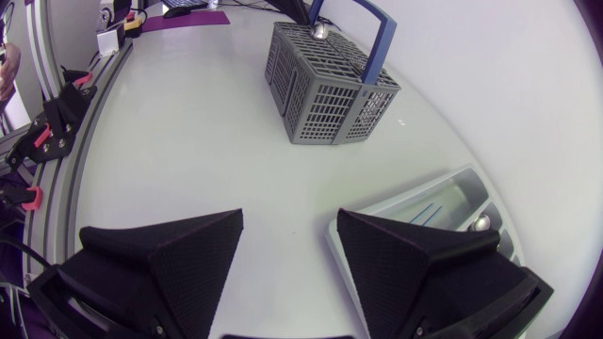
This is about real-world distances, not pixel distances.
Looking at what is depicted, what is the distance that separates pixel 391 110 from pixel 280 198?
375 mm

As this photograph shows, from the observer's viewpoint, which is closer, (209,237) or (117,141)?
(209,237)

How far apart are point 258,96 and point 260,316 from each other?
34.0 cm

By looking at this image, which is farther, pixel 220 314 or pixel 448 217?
pixel 448 217

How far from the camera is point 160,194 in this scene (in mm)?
214

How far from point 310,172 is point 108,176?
0.278 meters

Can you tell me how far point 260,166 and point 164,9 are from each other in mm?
1064

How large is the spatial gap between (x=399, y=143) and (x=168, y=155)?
40.3 centimetres

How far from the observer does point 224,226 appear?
0.089 meters

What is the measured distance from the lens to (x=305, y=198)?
262 millimetres

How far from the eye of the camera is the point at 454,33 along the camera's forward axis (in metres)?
0.445

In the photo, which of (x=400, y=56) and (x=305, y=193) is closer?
(x=305, y=193)

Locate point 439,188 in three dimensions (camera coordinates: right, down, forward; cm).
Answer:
(25.1, 5.1, 30.2)

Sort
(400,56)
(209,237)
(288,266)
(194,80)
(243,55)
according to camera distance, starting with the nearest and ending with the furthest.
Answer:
(209,237), (288,266), (194,80), (243,55), (400,56)

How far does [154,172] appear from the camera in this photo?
0.228 meters

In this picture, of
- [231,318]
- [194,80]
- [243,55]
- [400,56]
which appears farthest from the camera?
[400,56]

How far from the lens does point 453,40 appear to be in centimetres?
45.9

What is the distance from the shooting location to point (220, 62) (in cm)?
43.2

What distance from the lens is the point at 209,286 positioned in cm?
7.0

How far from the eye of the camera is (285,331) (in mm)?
155

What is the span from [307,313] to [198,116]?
305 mm

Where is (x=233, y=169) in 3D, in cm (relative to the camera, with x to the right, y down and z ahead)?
(-7.5, 1.3, 26.3)

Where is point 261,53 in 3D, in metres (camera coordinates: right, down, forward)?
(-0.081, -0.275, 0.507)
